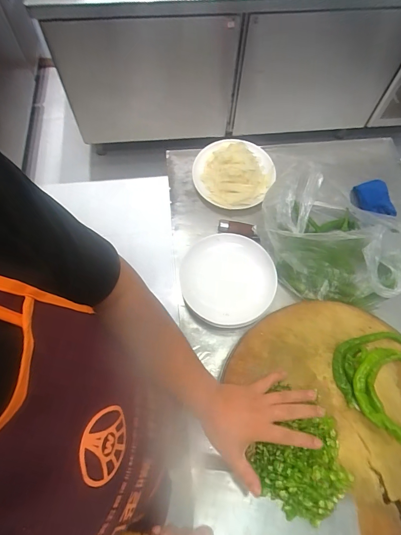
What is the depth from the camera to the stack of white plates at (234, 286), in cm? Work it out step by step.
Edges: (179, 280), (277, 280)
True size parallel to the image plane ≈ 20.1 cm
Apparent size = 277 − 179 = 98 px
Focal length ≈ 340 px
Distance from the camera = focal length × true size ÷ apparent size = 340 × 20.1 ÷ 98 = 69.7 cm
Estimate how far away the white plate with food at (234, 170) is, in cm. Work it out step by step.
Edges: (191, 174), (276, 174)
True size parallel to the image plane ≈ 19.5 cm
Apparent size = 276 − 191 = 85 px
Distance from the camera = focal length × true size ÷ apparent size = 340 × 19.5 ÷ 85 = 78.0 cm
